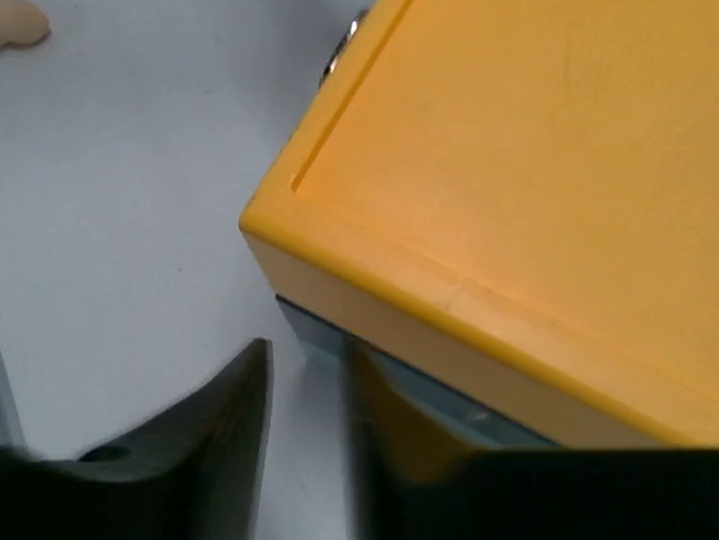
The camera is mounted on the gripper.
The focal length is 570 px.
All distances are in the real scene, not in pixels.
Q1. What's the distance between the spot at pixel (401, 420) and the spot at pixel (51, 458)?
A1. They're about 34.9 cm apart.

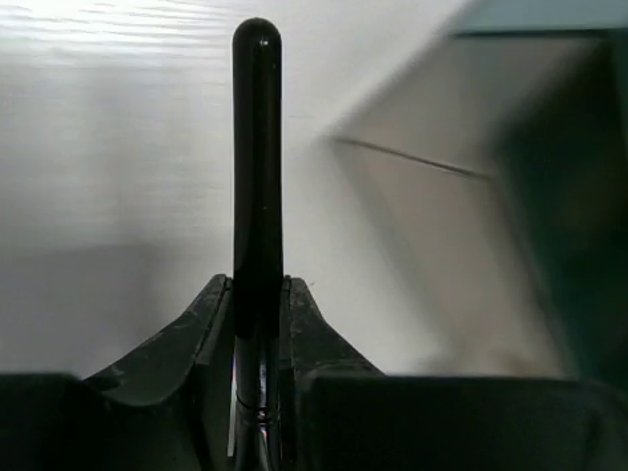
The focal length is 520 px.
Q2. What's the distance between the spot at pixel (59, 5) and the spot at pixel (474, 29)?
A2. They're about 16.6 cm apart.

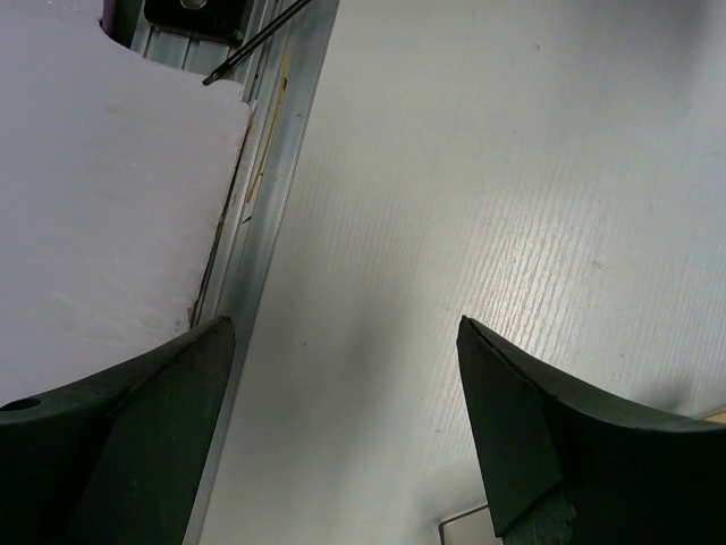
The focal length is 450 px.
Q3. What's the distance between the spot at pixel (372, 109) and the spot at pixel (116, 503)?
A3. They're about 26.7 cm apart.

